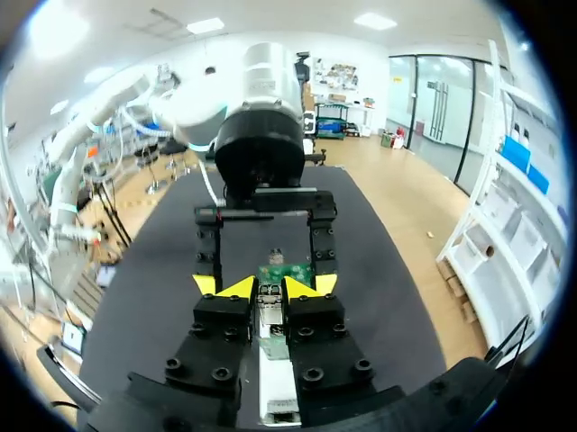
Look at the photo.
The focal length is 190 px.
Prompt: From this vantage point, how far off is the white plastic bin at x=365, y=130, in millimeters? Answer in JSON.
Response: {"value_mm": 3840}

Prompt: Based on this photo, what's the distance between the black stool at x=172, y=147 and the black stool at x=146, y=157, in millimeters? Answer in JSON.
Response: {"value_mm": 385}

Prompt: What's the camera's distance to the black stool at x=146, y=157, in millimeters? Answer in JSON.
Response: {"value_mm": 1982}

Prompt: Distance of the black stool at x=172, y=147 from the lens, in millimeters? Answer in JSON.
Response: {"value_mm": 2106}

